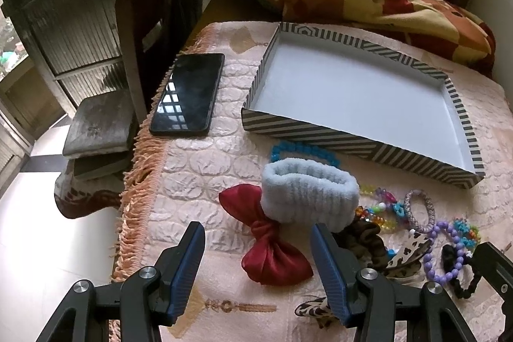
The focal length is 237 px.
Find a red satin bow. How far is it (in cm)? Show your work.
Pixel: (273, 251)
Opposite edges: (225, 188), (289, 285)
Size in pixels = sqrt((289 - 225)^2 + (285 - 188)^2) = 116 px
Actual size ≈ 9.8 cm
Depth = focal length * actual size / size in pixels = 237 * 9.8 / 116 = 20.0 cm
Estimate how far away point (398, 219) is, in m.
0.212
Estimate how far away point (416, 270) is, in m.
0.174
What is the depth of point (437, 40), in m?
0.343
